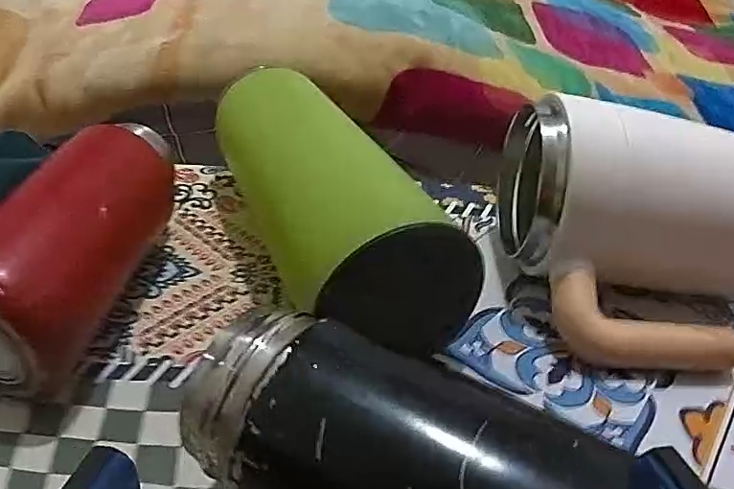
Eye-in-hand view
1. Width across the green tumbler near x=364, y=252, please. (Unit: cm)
approx. 5.9 centimetres
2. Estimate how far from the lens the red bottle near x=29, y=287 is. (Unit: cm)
approx. 16.0 centimetres
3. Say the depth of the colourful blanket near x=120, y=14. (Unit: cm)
approx. 49.0 centimetres
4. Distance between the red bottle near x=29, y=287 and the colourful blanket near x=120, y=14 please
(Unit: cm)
approx. 44.8 centimetres
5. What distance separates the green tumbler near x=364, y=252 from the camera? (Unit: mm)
approx. 177 millimetres
